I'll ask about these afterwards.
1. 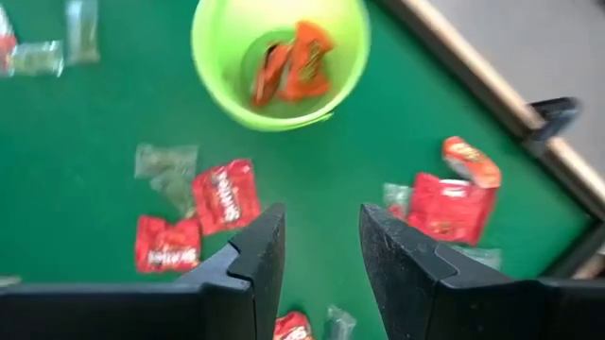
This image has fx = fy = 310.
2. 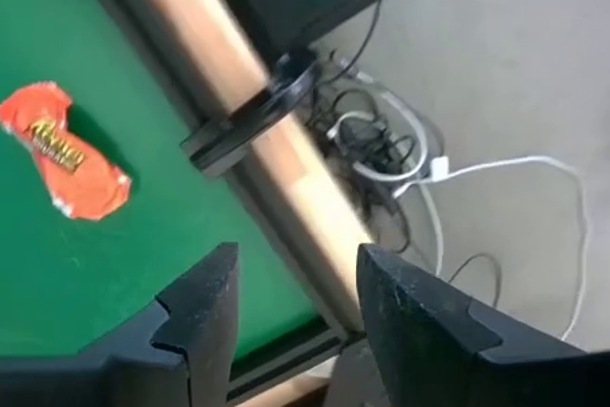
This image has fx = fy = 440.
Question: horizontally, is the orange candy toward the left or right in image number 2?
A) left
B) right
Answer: A

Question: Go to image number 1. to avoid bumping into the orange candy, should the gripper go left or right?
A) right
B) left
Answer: B

